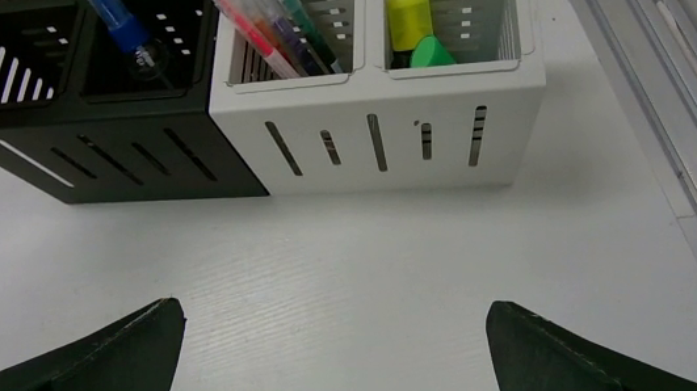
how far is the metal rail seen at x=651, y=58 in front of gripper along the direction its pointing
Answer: roughly 30.3 centimetres
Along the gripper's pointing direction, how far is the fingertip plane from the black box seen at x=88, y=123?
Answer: roughly 17.8 centimetres
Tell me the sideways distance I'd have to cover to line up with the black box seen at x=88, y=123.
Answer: 15.1 centimetres to the left
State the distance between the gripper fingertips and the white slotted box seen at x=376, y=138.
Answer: roughly 19.3 centimetres
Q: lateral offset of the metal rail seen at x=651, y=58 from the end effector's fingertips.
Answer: 25.8 centimetres to the right
